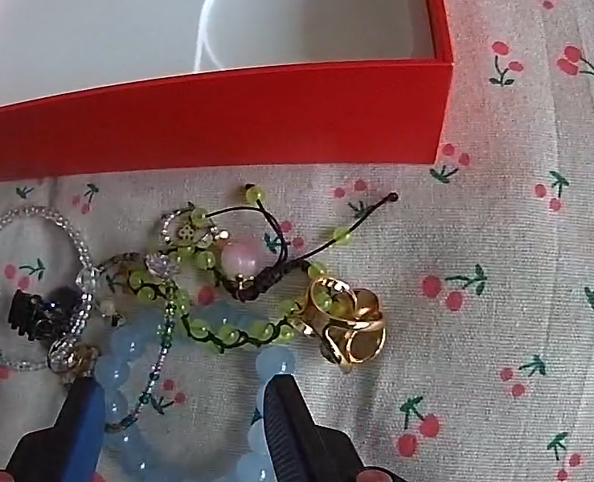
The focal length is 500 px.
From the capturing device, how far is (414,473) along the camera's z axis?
13.0cm

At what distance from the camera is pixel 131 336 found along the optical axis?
0.511ft

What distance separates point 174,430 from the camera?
0.147m

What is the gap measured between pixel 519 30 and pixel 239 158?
0.108m

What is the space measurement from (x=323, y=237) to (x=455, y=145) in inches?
1.99

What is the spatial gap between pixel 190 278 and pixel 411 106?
0.087m

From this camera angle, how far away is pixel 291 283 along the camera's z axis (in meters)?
0.149

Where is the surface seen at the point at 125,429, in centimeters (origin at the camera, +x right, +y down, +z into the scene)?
(-5.5, 6.3, 14.9)

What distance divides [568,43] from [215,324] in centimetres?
15.3

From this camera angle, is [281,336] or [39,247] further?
[39,247]

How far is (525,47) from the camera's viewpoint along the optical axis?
14.6 cm

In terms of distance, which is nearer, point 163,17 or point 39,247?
point 163,17

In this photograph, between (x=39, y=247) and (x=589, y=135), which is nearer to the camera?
(x=589, y=135)

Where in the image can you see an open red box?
(183, 116)

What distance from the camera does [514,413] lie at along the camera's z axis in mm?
128

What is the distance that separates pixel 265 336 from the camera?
0.477ft

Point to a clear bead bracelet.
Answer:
[22, 225]

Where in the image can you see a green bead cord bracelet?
[224, 332]

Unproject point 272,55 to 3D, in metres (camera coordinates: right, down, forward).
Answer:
(-0.005, -0.050, 0.128)

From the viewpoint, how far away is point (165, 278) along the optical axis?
15.5 cm
